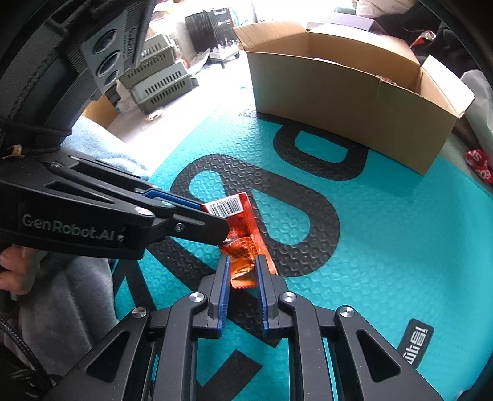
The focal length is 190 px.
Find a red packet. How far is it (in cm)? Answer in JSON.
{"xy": [243, 242], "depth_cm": 12.8}
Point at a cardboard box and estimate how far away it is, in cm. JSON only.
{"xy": [320, 77], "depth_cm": 13.4}
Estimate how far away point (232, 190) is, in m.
0.17
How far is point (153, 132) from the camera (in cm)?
102.7
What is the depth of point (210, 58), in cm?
129.3
